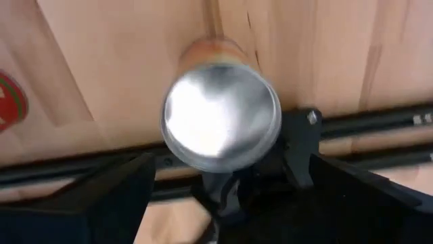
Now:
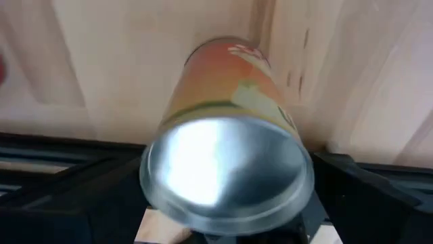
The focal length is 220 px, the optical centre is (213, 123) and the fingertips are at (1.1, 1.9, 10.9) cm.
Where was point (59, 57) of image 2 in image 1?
[67, 81]
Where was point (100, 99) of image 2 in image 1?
[104, 109]
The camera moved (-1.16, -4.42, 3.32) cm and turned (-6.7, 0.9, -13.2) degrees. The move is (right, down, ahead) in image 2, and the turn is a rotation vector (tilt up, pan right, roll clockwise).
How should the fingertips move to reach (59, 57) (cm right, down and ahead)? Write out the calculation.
In image 1: (67, 81)
Lens distortion: small
Corrected for the turn = (67, 81) rotated by (6.7, -0.9, 13.2) degrees = (73, 18)
Parallax in y = 18 - 57 = -39 px
Pixels from centre = 18 - 123 = -105 px
Depth = (focal length * move down - pixels from centre * move ahead) / parallax = (220 * (-4.42) - (-105) * 3.32) / (-39) = (-972.4 - (-348.6)) / (-39) = -623.8 / (-39) = 16.0 cm
Right of the camera = (x - centre x) * depth / focal length = (59 - 213) * 16.0 / 220 = -11.2 cm
Down from the camera = (y - centre y) * depth / focal length = (57 - 123) * 16.0 / 220 = -4.8 cm
Offset = (right, down, depth) - fingertips = (-11.2, -4.8, 16.0) - (1.1, 1.9, 10.9) = (-12.3, -6.7, 5.1) cm
Between the fingers? no
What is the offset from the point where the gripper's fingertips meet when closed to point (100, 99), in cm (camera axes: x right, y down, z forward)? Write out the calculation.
In image 1: (104, 109)
Lens distortion: small
Corrected for the turn = (104, 109) rotated by (6.7, -0.9, 13.2) degrees = (107, 57)
Parallax in y = 57 - 99 = -42 px
Pixels from centre = 57 - 123 = -66 px
Depth = (focal length * move down - pixels from centre * move ahead) / parallax = (220 * (-4.42) - (-66) * 3.32) / (-42) = (-972.4 - (-219.12)) / (-42) = -753.28 / (-42) = 17.9 cm
Right of the camera = (x - centre x) * depth / focal length = (100 - 213) * 17.9 / 220 = -9.2 cm
Down from the camera = (y - centre y) * depth / focal length = (99 - 123) * 17.9 / 220 = -2.0 cm
Offset = (right, down, depth) - fingertips = (-9.2, -2.0, 17.9) - (1.1, 1.9, 10.9) = (-10.3, -3.9, 7.0) cm
Between the fingers? no
